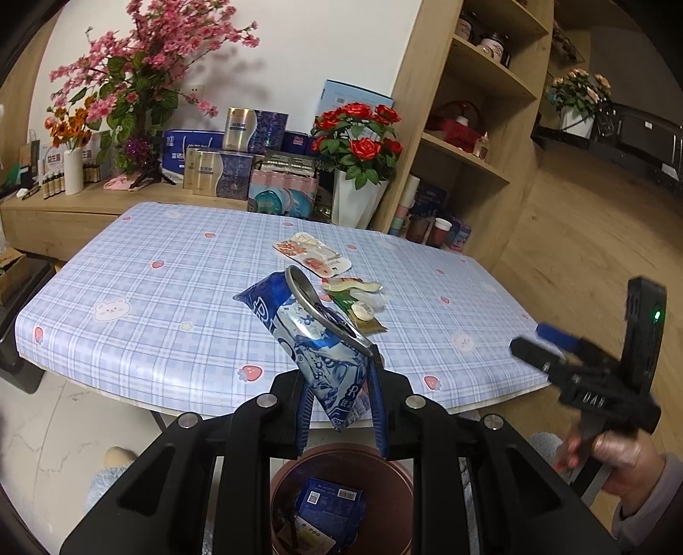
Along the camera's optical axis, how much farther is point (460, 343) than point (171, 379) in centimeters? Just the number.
20.7
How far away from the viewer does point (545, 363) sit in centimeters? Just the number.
14.3
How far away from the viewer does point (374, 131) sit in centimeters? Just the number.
61.2
